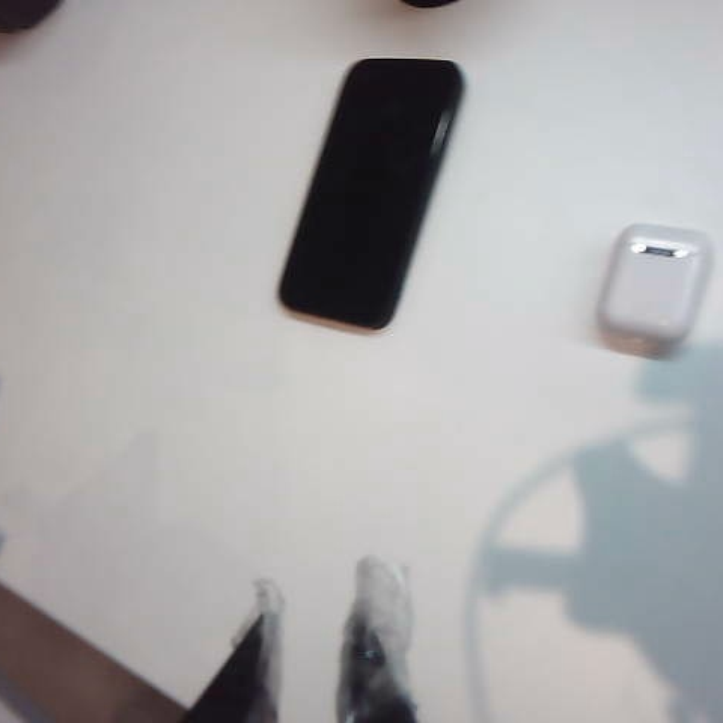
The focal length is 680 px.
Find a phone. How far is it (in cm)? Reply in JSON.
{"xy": [384, 146], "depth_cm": 41.4}
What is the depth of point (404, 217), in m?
0.397
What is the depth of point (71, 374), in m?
0.507
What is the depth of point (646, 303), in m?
0.319
